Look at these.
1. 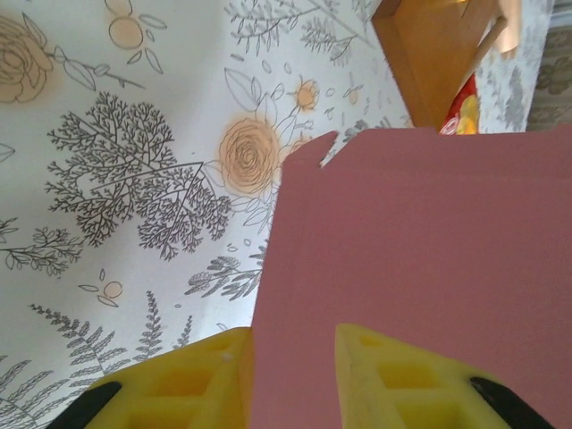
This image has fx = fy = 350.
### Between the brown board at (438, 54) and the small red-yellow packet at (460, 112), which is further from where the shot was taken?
the small red-yellow packet

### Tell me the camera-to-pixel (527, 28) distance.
approximately 51.2 centimetres

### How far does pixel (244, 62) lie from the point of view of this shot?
approximately 17.2 centimetres

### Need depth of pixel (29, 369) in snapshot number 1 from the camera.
approximately 12.9 centimetres

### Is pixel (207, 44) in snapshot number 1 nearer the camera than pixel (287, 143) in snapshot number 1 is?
yes

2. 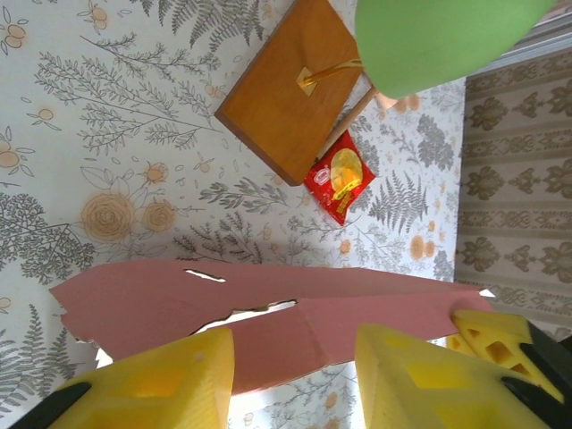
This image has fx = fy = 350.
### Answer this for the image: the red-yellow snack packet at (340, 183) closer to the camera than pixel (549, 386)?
no

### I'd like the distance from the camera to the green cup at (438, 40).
approximately 20.8 centimetres

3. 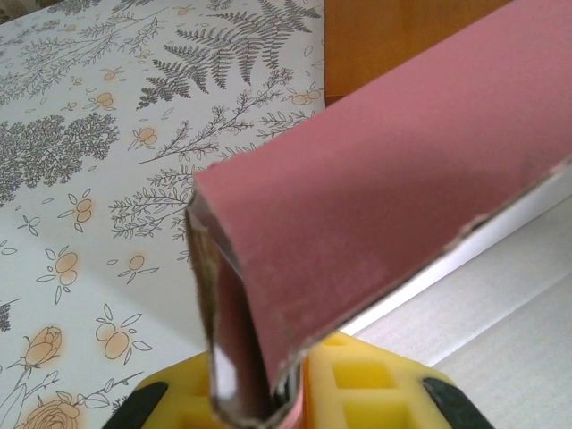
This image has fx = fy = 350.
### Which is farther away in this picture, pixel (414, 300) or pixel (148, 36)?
pixel (148, 36)

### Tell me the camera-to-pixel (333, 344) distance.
approximately 7.8 centimetres

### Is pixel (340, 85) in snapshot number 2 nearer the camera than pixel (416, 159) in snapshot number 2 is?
yes

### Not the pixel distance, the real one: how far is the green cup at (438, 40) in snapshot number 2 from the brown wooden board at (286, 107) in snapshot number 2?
approximately 19.7 centimetres

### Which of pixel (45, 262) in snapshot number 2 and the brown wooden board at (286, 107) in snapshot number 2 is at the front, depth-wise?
pixel (45, 262) in snapshot number 2

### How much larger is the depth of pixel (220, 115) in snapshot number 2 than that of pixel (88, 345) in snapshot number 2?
approximately 6.2 centimetres

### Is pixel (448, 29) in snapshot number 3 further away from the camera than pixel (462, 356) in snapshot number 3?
yes

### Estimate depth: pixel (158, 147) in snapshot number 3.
approximately 22.7 centimetres

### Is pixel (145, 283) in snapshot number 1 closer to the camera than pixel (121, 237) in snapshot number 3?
yes

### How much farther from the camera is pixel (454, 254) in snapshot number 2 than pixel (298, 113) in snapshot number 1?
45.4 centimetres

